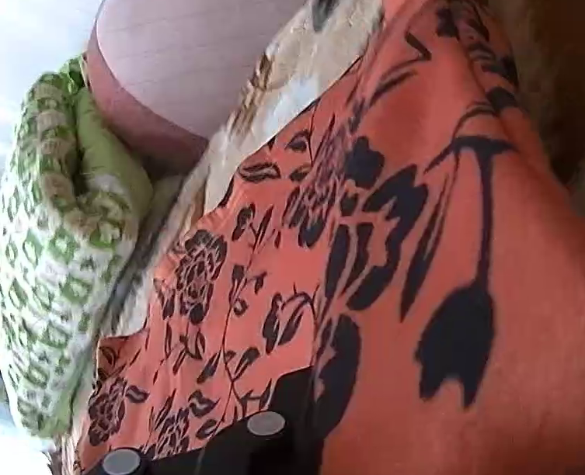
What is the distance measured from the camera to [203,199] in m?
0.438

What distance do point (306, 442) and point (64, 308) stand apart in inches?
20.99

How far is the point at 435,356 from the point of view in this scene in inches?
2.75

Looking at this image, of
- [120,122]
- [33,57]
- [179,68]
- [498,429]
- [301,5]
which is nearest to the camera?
[498,429]

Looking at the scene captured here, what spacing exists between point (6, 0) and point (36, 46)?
22.0 cm

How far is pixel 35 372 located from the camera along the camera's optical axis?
0.585 m

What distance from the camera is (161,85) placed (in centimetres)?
50.1

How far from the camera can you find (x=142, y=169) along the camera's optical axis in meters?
0.569

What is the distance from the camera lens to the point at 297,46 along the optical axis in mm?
395

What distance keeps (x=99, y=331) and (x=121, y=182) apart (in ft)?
0.641

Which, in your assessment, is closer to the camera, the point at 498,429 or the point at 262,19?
the point at 498,429

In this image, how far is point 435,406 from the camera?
0.065m

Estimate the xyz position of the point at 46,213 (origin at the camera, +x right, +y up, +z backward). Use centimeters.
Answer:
(-28.5, 2.2, -49.6)

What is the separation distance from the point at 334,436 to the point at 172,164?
534 millimetres

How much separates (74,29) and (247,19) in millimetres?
1376

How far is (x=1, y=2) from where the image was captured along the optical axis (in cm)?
132.3

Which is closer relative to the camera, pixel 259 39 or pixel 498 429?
pixel 498 429

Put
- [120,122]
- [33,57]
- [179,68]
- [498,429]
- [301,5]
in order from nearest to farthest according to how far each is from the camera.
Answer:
[498,429]
[301,5]
[179,68]
[120,122]
[33,57]

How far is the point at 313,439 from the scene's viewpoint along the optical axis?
0.085 meters

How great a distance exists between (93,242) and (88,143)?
156 mm

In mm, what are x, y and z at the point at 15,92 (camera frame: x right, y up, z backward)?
(-1074, 512, -1530)

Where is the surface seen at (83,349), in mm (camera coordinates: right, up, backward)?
(-278, -148, -575)

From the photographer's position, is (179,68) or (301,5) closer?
(301,5)
